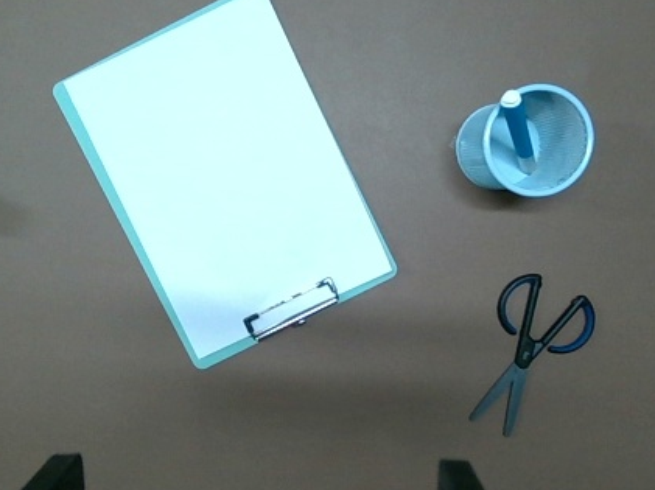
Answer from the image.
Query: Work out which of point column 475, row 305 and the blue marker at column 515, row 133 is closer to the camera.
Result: blue marker at column 515, row 133
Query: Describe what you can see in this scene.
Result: A clipboard holding blank white paper lies at an angle on a plain brownish-grey surface. To its right are a light blue mesh cup with a marker in it and, below that, an open pair of scissors with dark handles. Two dark gripper tips show at the bottom edge.
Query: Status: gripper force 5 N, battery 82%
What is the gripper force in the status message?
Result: The gripper force is 5 N.
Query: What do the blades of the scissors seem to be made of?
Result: They seem to be made of metal.
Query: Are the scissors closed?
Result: No, their blades are spread apart.
